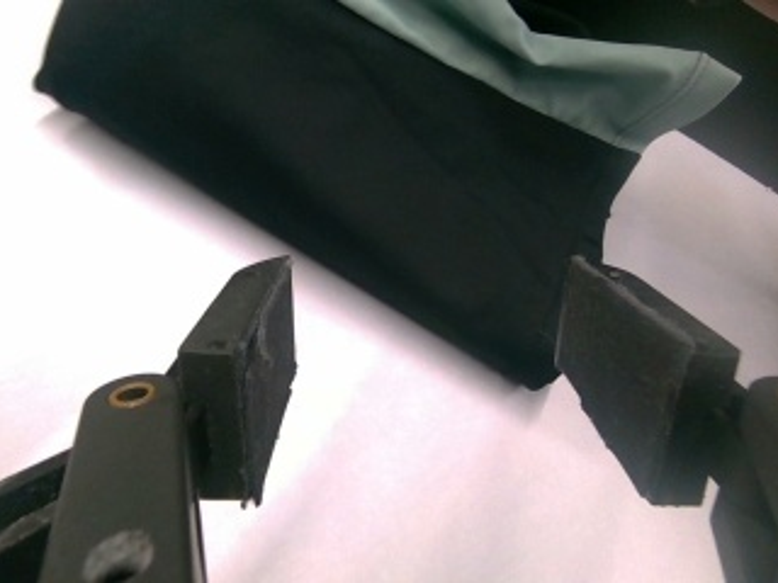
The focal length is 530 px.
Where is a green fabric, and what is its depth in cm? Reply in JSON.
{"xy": [626, 91], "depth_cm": 20.6}
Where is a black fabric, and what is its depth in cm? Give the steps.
Position in the image: (414, 178)
Endpoints: (285, 238), (388, 34)
Span in pixels = √((388 − 285)² + (238 − 34)²) = 229 px
Real span ≈ 9.1 cm
Depth = focal length × real span / span in pixels = 530 × 9.1 / 229 = 21.1 cm
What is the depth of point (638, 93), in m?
0.205
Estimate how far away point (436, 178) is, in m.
0.220
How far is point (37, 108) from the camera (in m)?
0.227
